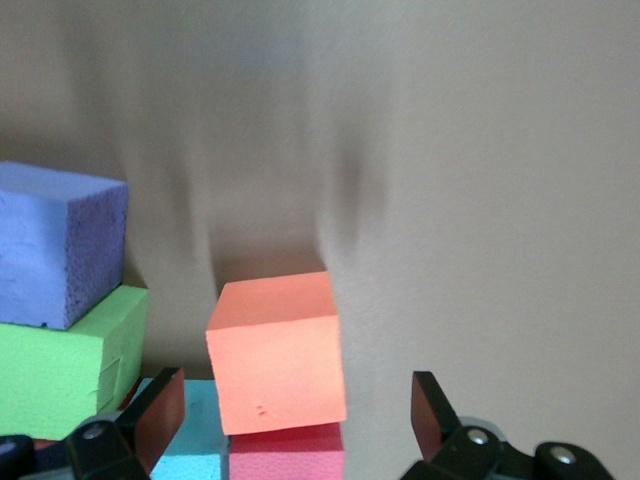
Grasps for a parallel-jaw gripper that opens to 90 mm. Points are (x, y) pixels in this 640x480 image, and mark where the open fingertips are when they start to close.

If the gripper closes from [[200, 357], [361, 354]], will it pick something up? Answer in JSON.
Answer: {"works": true}

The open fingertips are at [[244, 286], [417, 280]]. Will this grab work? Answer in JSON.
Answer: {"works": false, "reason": "finger_hits_object"}

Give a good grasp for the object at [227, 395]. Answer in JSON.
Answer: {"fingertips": [[203, 352], [357, 334]]}

